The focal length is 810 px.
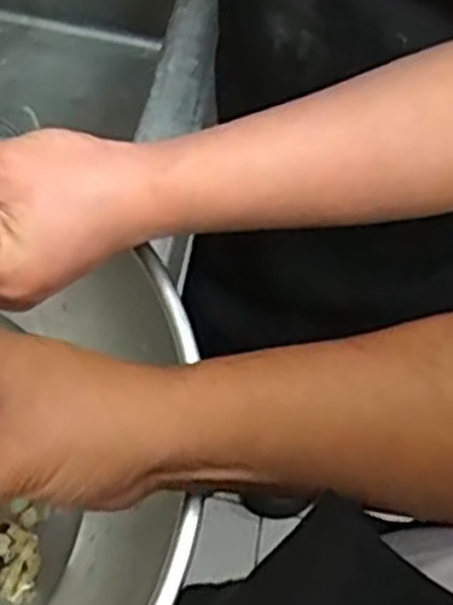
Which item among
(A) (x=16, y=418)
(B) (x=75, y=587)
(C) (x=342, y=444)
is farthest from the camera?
(B) (x=75, y=587)

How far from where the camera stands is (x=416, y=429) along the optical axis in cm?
35.9

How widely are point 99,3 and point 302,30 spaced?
695 millimetres

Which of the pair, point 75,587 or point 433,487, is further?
point 75,587

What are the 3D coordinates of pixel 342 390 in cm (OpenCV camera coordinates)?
(4.8, 3.6, 36.0)

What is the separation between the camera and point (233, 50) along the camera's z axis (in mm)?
564

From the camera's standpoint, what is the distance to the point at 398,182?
0.388 metres

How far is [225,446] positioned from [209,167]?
12.7 centimetres

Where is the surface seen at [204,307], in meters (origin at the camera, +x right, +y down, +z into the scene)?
(-0.020, 0.003, 0.741)

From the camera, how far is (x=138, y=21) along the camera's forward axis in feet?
3.572

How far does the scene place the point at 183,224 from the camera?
0.394 metres

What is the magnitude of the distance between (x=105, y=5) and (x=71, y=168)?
0.798 metres

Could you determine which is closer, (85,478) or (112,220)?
(85,478)

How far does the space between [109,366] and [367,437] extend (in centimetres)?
11.2

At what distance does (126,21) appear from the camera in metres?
1.092

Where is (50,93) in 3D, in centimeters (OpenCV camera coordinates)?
(-23.3, -27.6, 103.8)

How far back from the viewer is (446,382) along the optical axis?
358mm

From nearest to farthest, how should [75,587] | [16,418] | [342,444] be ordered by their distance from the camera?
[16,418]
[342,444]
[75,587]

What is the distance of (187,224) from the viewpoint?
395 mm

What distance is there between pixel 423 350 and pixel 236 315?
0.379m

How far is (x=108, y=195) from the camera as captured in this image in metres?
0.375

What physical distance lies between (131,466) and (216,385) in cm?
4.8

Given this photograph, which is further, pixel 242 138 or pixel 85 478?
pixel 242 138
